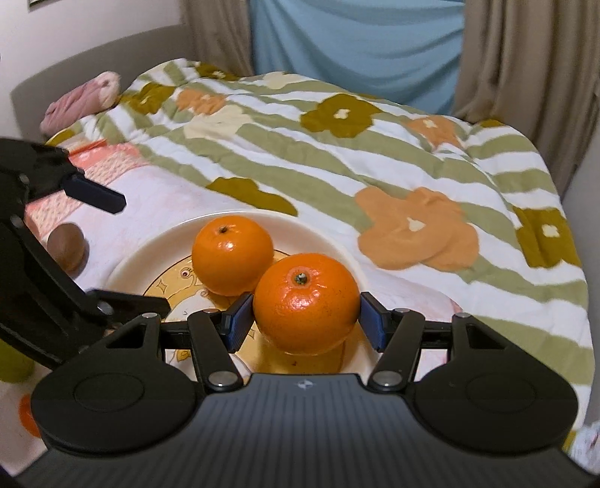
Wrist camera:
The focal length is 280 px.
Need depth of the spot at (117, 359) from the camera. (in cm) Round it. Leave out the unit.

6

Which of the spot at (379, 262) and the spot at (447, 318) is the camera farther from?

spot at (379, 262)

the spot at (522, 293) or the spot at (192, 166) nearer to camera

spot at (522, 293)

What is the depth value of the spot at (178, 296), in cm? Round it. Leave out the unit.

20

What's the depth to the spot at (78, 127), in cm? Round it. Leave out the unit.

76

